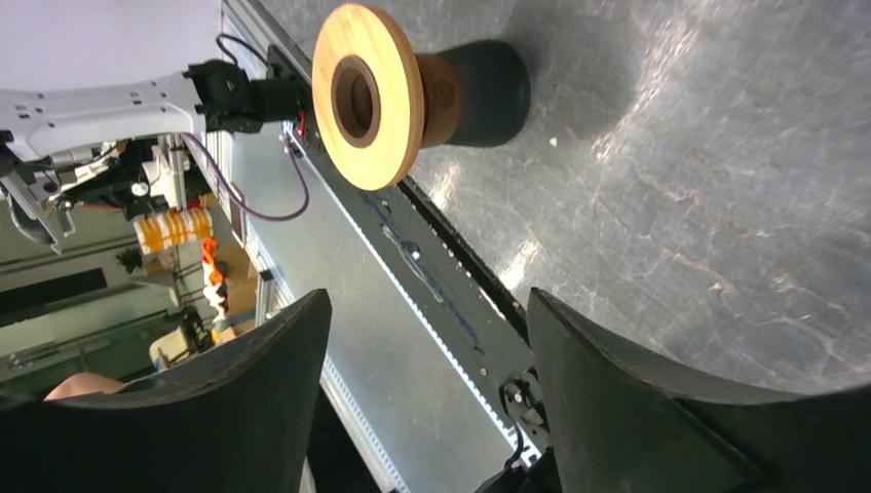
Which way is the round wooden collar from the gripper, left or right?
Left
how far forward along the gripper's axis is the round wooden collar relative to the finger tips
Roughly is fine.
199 millimetres
